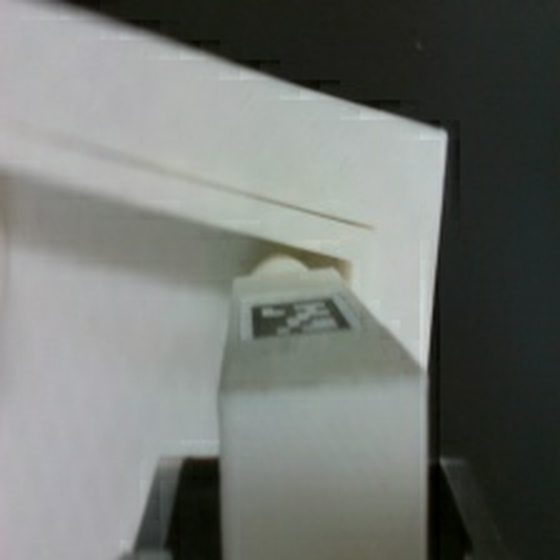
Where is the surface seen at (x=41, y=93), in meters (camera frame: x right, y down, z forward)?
(-0.070, -0.029, 0.114)

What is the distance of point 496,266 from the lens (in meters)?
0.155

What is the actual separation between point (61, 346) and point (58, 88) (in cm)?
5.6

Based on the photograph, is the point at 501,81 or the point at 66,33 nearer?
the point at 66,33

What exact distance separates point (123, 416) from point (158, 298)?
2.8 centimetres

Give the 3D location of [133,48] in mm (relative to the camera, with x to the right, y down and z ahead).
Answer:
(-43, -37, 114)

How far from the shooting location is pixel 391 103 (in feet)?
0.490

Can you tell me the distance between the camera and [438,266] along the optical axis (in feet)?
0.504

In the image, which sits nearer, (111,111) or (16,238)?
(111,111)

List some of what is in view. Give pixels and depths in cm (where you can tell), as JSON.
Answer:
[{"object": "leg", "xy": [311, 401]}, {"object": "large white panel", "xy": [151, 276], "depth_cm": 14.4}]

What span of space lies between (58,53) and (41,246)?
4.6 centimetres

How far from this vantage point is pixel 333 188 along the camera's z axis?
0.121m

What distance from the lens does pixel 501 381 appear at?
15.8 cm

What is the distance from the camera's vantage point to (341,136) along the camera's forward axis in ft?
0.395

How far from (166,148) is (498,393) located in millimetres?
136

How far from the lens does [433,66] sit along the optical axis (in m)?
0.150

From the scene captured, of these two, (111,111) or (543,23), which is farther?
(543,23)

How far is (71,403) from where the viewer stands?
14.4 cm
